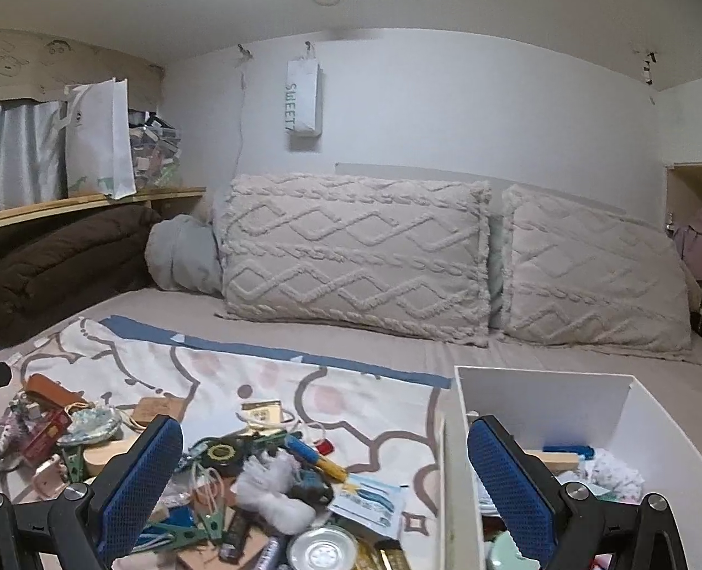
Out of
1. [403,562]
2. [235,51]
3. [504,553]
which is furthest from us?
[235,51]

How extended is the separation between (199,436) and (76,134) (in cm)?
100.9

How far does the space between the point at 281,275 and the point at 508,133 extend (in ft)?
3.117

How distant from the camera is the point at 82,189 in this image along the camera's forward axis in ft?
2.564

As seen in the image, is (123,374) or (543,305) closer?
(123,374)

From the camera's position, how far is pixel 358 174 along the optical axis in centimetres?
120.1

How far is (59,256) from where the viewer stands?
59.8 cm

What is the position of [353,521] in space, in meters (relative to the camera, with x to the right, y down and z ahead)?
(0.006, 0.195, 0.236)

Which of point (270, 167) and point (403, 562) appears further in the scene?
point (270, 167)

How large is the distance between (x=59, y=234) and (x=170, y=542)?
0.791 metres

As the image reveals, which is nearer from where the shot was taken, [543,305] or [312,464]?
[312,464]

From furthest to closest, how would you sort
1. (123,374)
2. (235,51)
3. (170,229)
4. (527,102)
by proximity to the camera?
1. (235,51)
2. (527,102)
3. (170,229)
4. (123,374)

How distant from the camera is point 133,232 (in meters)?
0.850

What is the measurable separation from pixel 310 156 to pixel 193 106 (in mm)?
610

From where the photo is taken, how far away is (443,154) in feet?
3.711

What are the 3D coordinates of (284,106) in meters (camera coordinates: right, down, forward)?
(-0.221, -0.637, 1.078)

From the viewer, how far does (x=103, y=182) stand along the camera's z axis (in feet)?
2.565

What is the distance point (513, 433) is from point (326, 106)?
1.199 m

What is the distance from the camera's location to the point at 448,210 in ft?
2.524

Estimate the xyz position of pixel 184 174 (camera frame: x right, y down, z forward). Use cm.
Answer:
(-71.8, -50.4, 132.6)

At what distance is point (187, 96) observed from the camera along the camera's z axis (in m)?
1.230

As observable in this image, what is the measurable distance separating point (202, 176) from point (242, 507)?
4.506 feet

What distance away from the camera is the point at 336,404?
44.0 cm
